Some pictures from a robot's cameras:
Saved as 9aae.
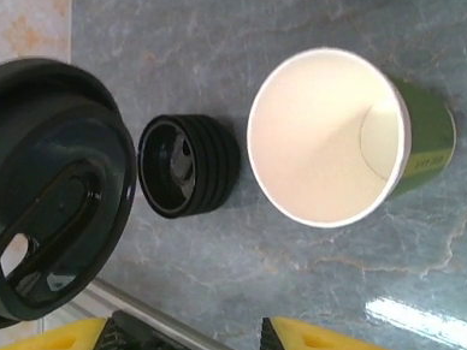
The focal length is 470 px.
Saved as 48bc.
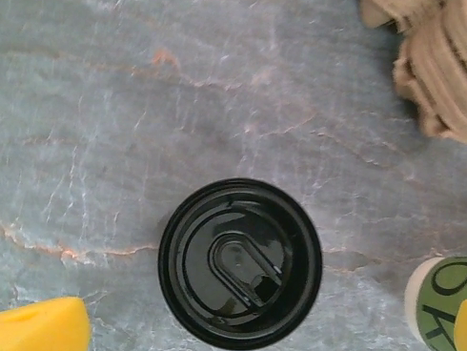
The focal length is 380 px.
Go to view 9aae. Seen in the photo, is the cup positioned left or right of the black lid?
Right.
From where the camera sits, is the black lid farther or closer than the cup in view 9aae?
Closer.
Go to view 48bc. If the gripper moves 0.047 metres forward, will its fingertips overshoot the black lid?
No.
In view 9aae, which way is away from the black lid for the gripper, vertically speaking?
Down.
